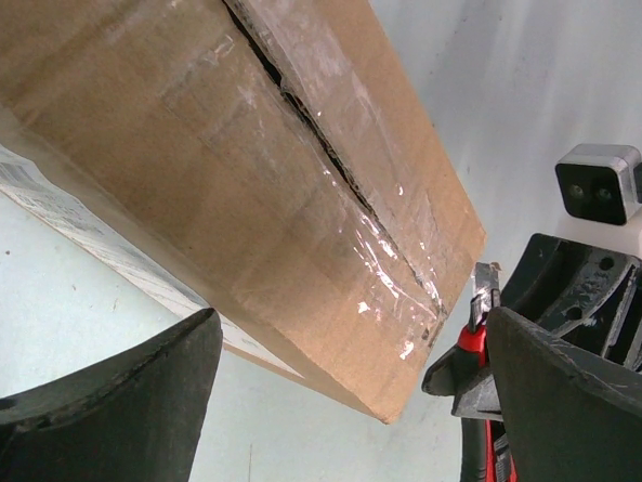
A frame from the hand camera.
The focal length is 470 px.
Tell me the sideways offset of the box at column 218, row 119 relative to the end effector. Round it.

Looks like 3 cm to the left.

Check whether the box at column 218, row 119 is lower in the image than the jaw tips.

No.

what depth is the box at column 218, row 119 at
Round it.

The box at column 218, row 119 sits about 11 cm away.

